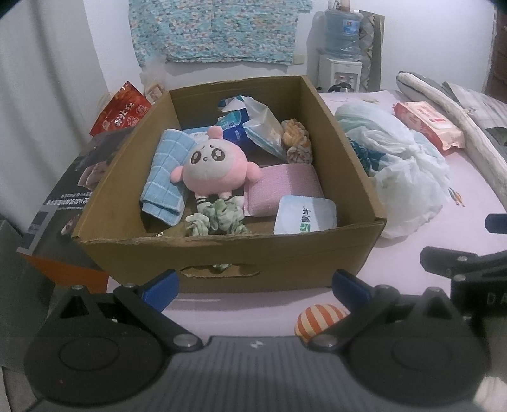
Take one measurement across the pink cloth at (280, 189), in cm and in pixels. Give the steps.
Physical size ≈ 10.5 cm
Edge pixels: (244, 195), (319, 183)
Size in pixels = sqrt((319 - 244)^2 + (195 - 183)^2) = 76 px
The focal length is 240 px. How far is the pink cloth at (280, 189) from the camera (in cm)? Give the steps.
Depth = focal length * physical size / size in pixels = 240 * 10.5 / 76 = 33.2 cm
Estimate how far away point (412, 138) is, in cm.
27.6
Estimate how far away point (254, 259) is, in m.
0.194
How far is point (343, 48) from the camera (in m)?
1.254
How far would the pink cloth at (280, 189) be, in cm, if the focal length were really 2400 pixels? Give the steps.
Depth = focal length * physical size / size in pixels = 2400 * 10.5 / 76 = 331.6 cm
